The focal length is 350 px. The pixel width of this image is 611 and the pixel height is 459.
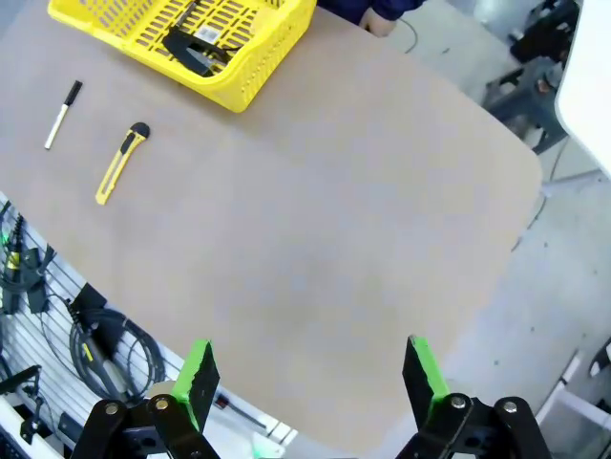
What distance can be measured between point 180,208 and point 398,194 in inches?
12.19

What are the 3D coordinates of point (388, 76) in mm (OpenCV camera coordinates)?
(129, -231, 447)

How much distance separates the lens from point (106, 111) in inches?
19.04

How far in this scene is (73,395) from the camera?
0.589m

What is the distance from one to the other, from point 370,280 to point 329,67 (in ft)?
1.008

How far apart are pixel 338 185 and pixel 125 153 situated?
1.056 feet

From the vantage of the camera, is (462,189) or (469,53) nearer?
(462,189)

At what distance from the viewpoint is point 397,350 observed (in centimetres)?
46.8

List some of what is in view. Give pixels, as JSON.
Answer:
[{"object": "black stapler", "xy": [190, 48]}, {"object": "basket", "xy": [258, 72]}]

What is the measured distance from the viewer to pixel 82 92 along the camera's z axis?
19.22 inches

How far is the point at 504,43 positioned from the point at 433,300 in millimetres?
1383

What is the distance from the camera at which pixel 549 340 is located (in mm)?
1162

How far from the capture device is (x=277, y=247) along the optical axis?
1.572ft

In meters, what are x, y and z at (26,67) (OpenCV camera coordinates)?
(-0.579, -0.369, 0.511)

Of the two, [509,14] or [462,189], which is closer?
[462,189]

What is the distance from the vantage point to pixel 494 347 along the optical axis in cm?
119.7

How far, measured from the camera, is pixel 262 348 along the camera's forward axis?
0.489 meters
